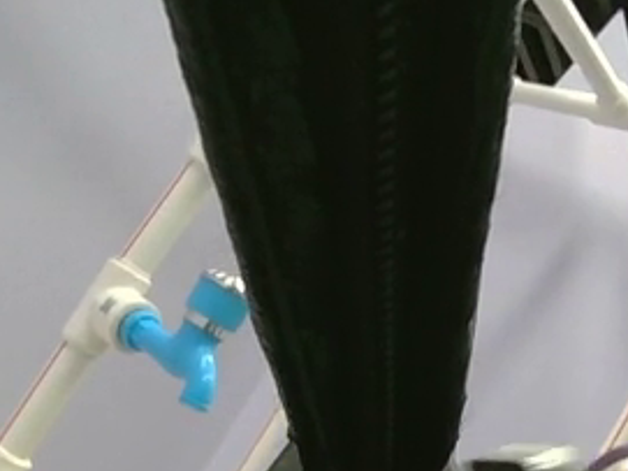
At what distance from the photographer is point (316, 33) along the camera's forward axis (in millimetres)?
66

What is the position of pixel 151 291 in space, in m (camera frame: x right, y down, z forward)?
(-0.167, 0.060, 0.967)

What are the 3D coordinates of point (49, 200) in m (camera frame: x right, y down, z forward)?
(-0.238, -0.029, 0.861)

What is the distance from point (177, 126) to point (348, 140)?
34.49 inches

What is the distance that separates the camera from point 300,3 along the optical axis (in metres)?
0.065

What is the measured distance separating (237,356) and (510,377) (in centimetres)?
33.0

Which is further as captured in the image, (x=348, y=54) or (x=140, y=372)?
(x=140, y=372)

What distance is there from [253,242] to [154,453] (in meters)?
1.015

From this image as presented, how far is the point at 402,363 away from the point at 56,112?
794 mm

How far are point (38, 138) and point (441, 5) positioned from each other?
807mm

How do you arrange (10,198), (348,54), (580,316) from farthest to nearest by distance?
(580,316) → (10,198) → (348,54)

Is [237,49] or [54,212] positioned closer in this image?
[237,49]

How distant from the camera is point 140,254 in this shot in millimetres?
646

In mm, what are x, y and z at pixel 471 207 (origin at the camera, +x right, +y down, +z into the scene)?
(14, -2, 78)

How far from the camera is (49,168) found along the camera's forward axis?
2.788ft

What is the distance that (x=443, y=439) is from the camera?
9.5 cm

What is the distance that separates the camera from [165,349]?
581mm

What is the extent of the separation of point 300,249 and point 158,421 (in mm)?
996

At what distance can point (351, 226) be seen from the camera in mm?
76

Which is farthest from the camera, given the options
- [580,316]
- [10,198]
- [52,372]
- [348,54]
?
[580,316]

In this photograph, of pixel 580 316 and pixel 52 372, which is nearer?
pixel 52 372

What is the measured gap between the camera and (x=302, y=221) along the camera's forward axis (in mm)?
76

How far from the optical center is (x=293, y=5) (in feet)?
0.213
